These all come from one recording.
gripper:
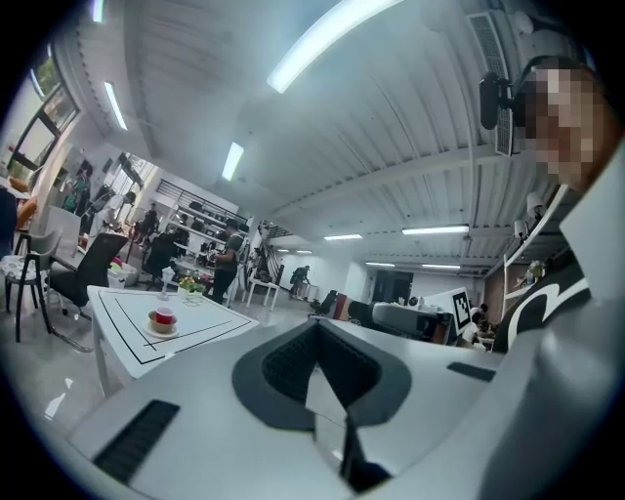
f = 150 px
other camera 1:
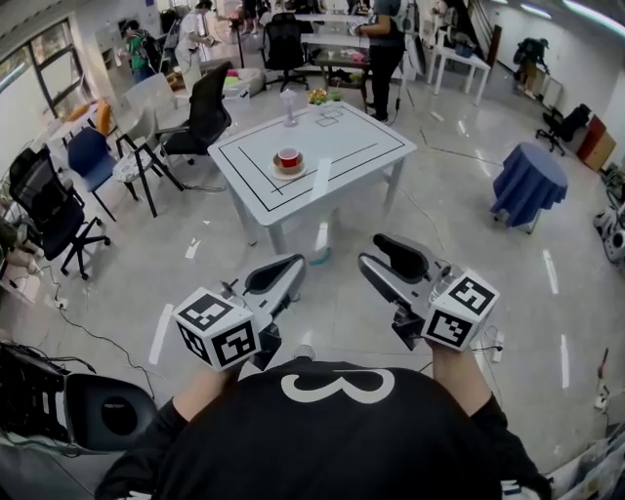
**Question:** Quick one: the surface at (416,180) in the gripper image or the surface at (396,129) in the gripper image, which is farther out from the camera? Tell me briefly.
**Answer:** The surface at (416,180) in the gripper image is further.

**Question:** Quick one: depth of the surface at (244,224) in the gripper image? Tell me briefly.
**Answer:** Around 12.2 ft.

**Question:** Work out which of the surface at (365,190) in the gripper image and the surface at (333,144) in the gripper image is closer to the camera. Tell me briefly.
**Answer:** I'd say the surface at (333,144) in the gripper image.

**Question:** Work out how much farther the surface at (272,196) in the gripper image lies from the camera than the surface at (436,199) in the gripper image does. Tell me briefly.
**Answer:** Depth difference is 4.8 ft.

